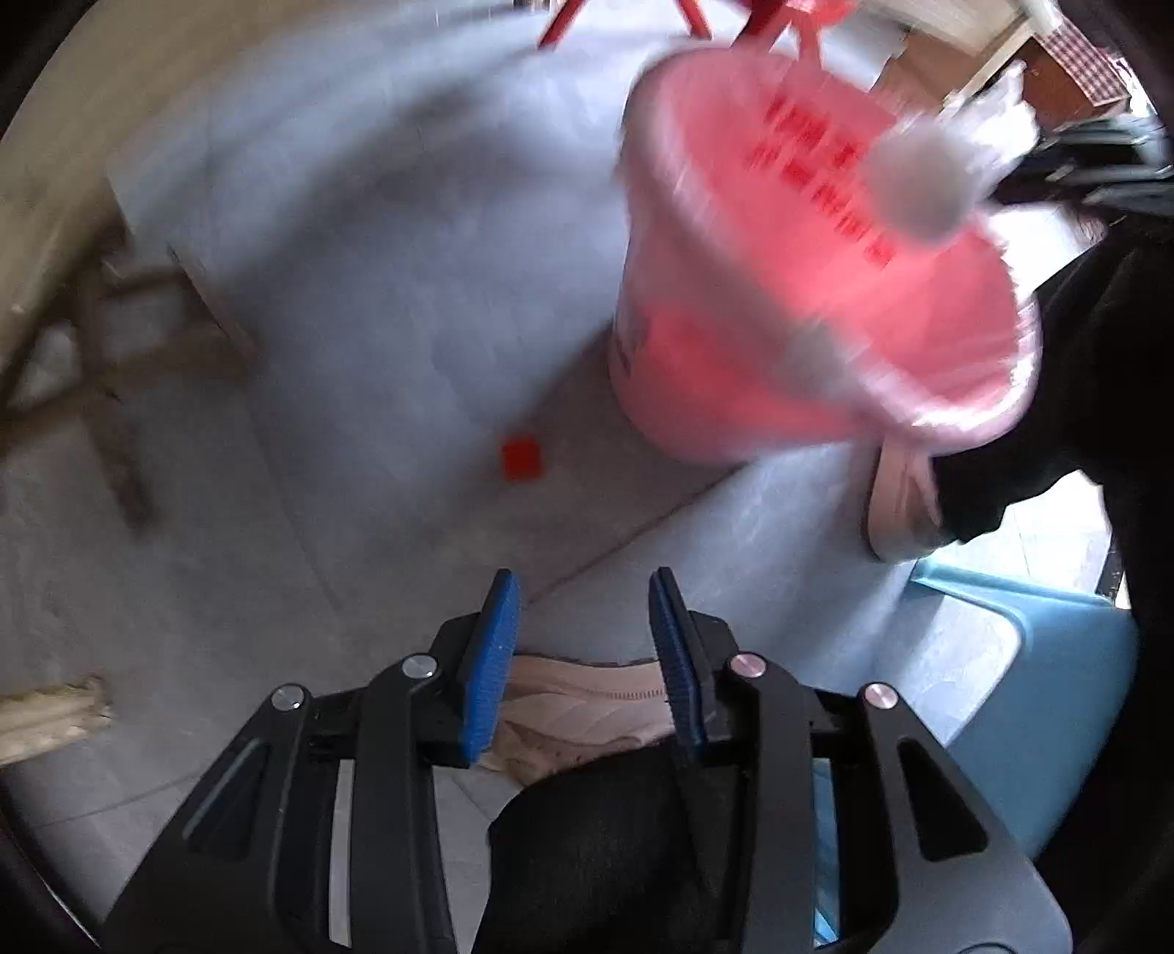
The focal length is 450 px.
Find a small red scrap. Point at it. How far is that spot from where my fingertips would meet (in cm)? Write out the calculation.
Where the fingertips would meet: pixel (586, 590), depth ≈ 13.1 cm
Small red scrap: pixel (523, 458), depth ≈ 36.8 cm
Ahead = object depth - fingertip depth = 36.8 - 13.1 = 23.7 cm
Right of the fingertips ≈ -5.2 cm
Down from the fingertips ≈ -4.7 cm
Straight-line distance = sqrt(ahead^2 + right^2 + down^2) = sqrt(23.7^2 + (-5.2)^2 + (-4.7)^2) = 24.7 cm
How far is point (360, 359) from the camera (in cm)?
37.9
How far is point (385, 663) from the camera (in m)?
0.351
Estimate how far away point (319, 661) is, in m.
0.342
